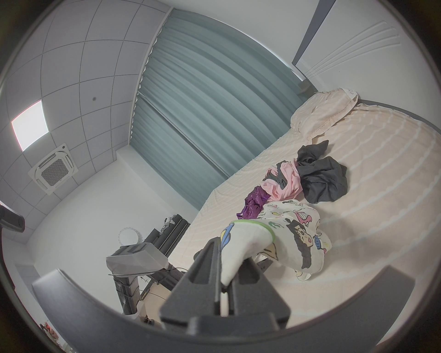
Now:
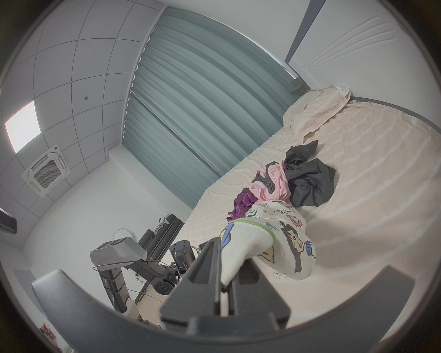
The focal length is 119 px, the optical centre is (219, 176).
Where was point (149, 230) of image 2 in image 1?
[154, 230]
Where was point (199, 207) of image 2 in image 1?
[206, 208]
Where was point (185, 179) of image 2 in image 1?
[191, 180]
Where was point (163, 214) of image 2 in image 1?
[169, 214]
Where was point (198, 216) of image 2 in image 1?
[205, 217]
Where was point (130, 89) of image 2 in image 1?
[138, 90]
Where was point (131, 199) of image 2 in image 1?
[137, 199]
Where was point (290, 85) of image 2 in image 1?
[297, 87]
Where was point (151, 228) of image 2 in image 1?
[157, 228]
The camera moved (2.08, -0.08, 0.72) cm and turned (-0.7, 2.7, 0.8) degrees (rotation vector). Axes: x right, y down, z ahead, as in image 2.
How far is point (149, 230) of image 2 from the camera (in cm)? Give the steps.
Same point in image 1: (154, 230)
Lens distortion: too large to triangulate
Depth ≈ 224.1 cm
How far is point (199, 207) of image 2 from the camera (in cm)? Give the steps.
Same point in image 1: (206, 208)
Lens distortion: small
Corrected for the turn = (206, 208) rotated by (0.7, -2.7, -0.8) degrees = (201, 207)
Parallax in x = 201 - 199 = 2 px, too small to triangulate
Depth ≈ 145.7 cm
